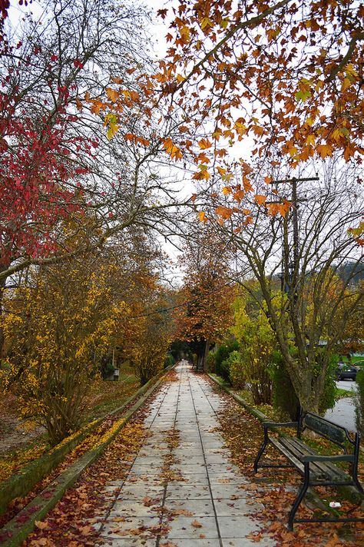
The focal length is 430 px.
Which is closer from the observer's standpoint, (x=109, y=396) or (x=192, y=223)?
(x=192, y=223)

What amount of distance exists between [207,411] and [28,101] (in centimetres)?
870

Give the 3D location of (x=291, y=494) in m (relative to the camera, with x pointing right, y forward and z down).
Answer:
(1.23, 4.85, 2.49)

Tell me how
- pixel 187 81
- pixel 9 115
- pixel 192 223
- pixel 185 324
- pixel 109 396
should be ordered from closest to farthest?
pixel 9 115 → pixel 187 81 → pixel 192 223 → pixel 109 396 → pixel 185 324

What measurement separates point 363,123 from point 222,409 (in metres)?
8.65

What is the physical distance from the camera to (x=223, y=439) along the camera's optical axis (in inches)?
310

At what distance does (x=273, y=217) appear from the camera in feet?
24.8

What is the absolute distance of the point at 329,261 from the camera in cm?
755

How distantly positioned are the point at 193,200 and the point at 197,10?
87.8 inches

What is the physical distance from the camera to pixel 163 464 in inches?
247

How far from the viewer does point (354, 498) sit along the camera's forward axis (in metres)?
4.51

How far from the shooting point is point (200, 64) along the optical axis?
4.62 metres

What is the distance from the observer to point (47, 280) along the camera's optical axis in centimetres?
766

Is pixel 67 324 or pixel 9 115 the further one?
pixel 67 324

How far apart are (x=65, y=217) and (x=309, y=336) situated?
199 inches

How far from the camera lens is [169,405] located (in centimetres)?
1309

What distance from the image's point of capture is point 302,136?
5.93 meters

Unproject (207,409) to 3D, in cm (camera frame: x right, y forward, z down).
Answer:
(70, 1180, 373)

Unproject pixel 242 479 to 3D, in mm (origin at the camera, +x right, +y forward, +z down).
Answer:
(768, 5492, 2618)

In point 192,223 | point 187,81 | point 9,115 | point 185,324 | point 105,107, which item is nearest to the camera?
point 9,115

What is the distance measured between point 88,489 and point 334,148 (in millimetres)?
5927

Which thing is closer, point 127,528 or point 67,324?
point 127,528

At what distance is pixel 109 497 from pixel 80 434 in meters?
2.93
